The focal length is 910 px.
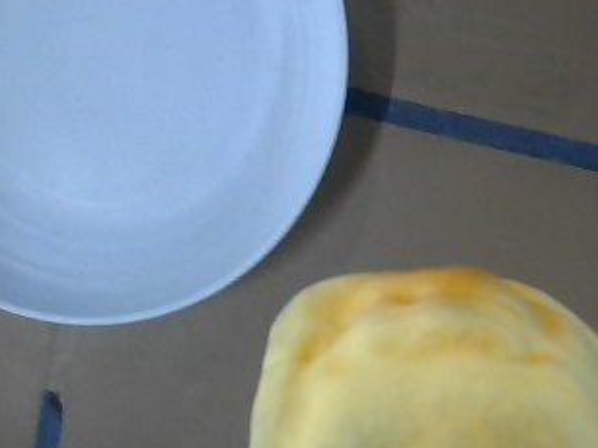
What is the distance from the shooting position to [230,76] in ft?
1.16

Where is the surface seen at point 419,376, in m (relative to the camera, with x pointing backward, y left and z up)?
(-0.132, -0.018, -0.023)

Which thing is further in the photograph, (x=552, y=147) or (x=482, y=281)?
(x=552, y=147)

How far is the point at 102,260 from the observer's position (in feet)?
1.18

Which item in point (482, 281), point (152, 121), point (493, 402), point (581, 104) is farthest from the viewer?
point (152, 121)

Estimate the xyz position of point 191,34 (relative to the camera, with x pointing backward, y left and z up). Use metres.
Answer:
(-0.355, 0.040, 0.072)

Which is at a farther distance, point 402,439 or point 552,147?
point 552,147

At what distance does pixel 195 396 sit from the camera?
1.222 ft

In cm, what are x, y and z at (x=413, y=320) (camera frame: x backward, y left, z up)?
(-13.9, -1.8, -1.5)

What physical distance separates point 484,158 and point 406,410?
228mm

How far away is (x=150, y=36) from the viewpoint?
35.7 cm

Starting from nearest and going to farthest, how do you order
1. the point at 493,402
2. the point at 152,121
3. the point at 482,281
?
the point at 493,402, the point at 482,281, the point at 152,121

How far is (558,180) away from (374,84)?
0.260ft

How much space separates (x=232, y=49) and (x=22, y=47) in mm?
82

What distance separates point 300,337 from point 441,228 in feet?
0.68

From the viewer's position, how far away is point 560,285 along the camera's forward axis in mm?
346

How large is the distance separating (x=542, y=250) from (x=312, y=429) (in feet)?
0.74

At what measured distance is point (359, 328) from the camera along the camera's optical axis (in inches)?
5.66

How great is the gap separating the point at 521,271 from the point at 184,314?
13.6 cm

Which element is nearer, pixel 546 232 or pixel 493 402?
pixel 493 402

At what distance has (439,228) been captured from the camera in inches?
13.83

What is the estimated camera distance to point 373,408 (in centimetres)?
13.4

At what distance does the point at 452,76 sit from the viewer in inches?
13.57
